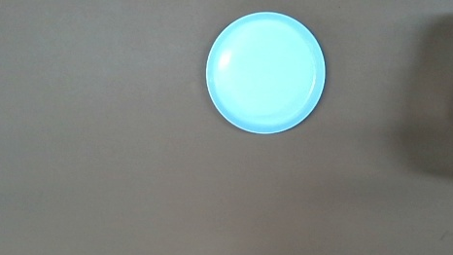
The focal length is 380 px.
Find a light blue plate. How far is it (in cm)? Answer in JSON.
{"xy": [264, 68], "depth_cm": 59.6}
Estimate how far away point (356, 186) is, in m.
0.638
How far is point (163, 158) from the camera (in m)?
0.640
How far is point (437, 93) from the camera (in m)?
0.602
